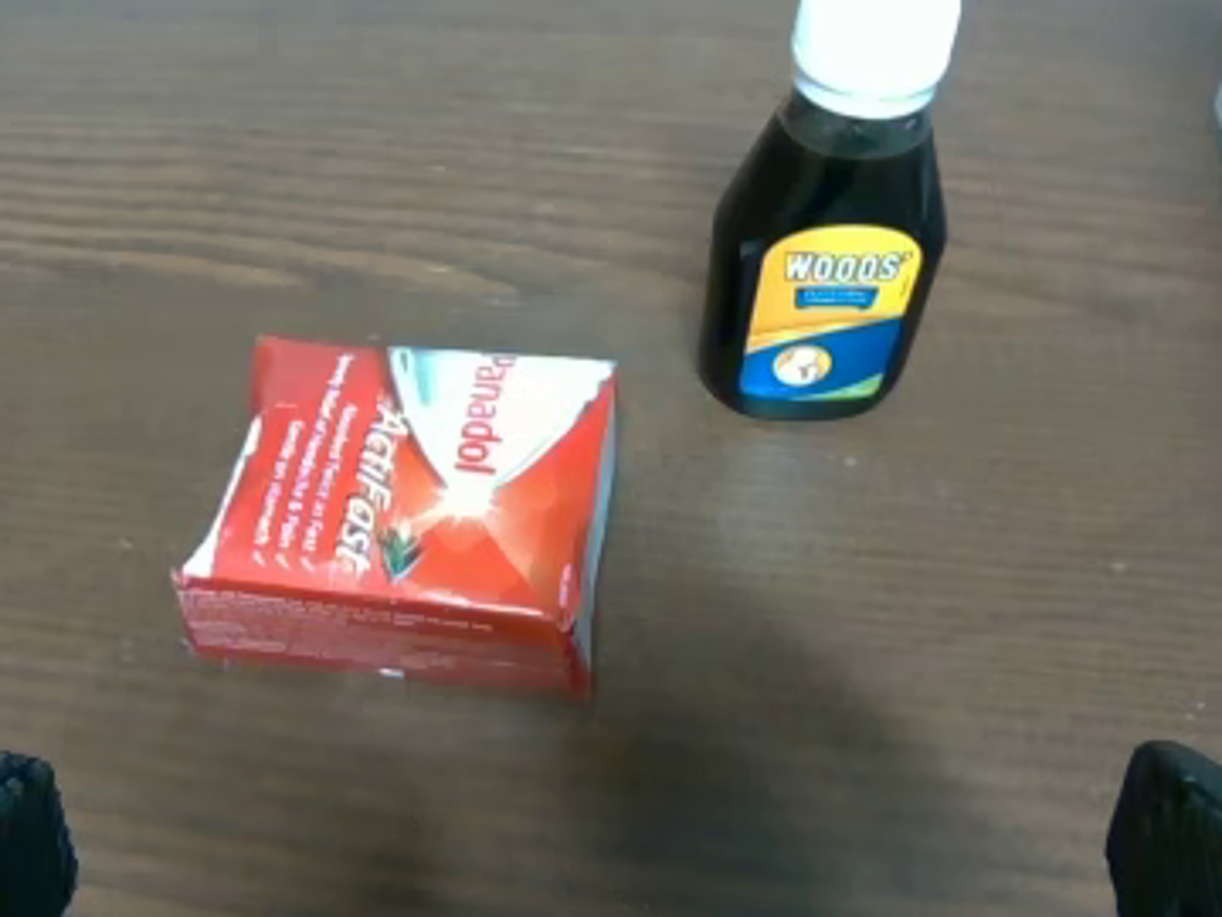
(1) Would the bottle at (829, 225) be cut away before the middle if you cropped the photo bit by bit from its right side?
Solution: yes
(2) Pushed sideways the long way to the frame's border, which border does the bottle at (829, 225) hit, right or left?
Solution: left
